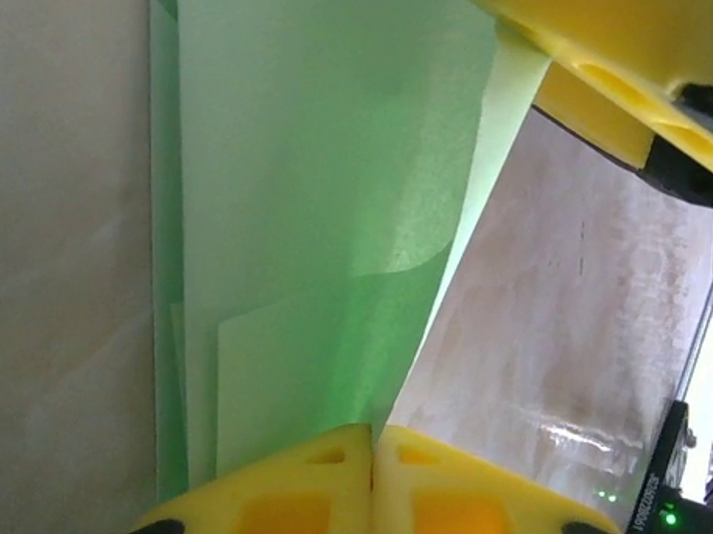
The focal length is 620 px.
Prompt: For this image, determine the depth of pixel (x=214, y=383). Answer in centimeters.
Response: 8.4

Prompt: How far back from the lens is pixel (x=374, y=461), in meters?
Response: 0.079

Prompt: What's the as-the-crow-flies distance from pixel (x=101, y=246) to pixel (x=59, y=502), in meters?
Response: 0.031

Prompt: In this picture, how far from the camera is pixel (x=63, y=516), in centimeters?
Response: 7.6

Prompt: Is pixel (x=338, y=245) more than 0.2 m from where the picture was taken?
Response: no

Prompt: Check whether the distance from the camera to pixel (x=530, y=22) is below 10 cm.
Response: yes

